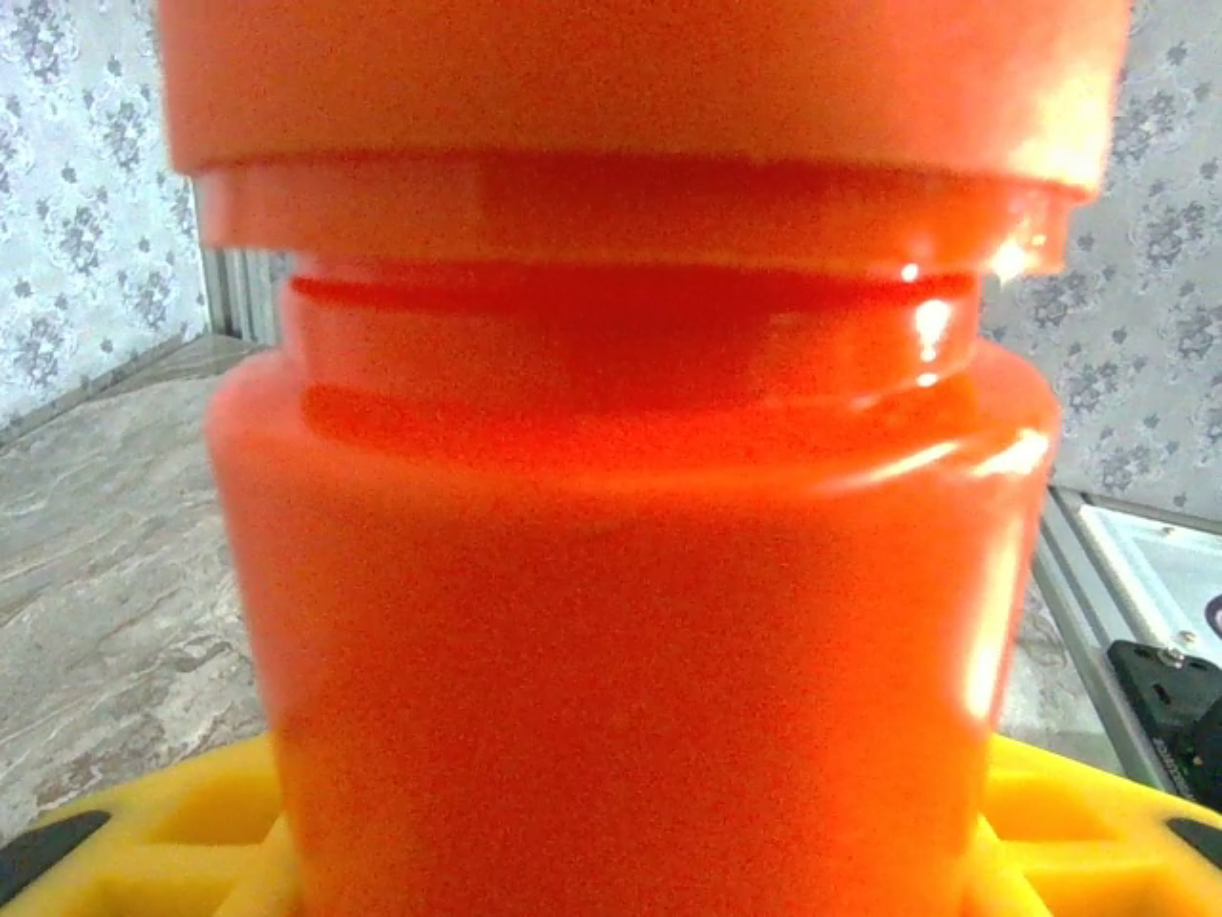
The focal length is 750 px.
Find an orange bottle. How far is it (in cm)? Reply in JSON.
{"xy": [634, 467], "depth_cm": 4.5}
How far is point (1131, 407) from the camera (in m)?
0.629
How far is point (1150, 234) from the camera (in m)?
0.566
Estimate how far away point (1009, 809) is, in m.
0.071
